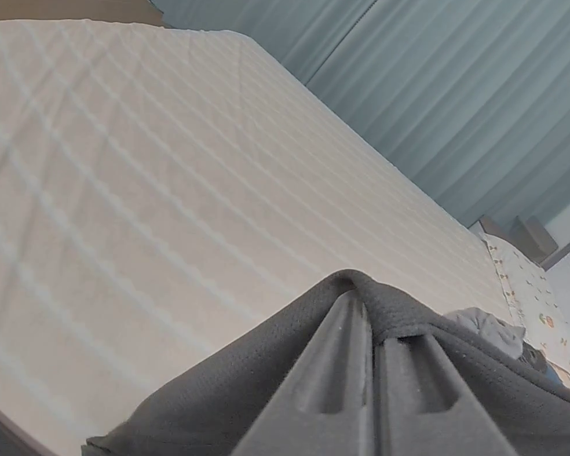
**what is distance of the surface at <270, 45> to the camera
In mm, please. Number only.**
1429

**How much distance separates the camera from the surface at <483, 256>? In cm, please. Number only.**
117.9

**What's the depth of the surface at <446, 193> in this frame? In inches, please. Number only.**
60.2

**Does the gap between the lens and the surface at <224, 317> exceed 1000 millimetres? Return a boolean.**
False

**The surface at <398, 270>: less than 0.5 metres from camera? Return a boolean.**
False

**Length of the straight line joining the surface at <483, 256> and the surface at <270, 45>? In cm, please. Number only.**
152.4

